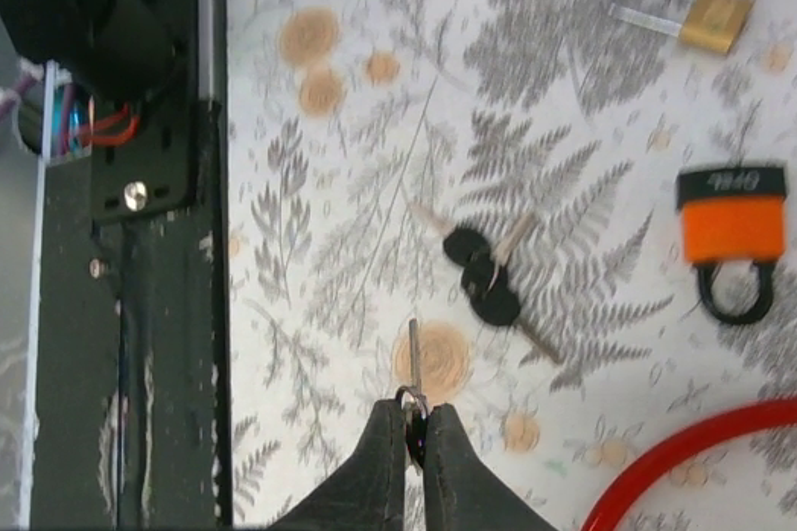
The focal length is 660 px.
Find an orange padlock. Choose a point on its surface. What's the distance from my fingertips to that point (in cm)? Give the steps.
Where the fingertips would meet: pixel (419, 418), depth ≈ 14.9 cm
Orange padlock: pixel (732, 197), depth ≈ 29.0 cm
Forward = object depth - fingertip depth = 29.0 - 14.9 = 14.1 cm
Right of the fingertips ≈ 13.8 cm
Down from the fingertips ≈ -8.1 cm
Total distance = sqrt(forward^2 + right^2 + down^2) = sqrt(14.1^2 + 13.8^2 + (-8.1)^2) = 21.3 cm
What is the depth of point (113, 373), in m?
0.377
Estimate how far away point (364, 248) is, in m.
0.357
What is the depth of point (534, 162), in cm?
34.2
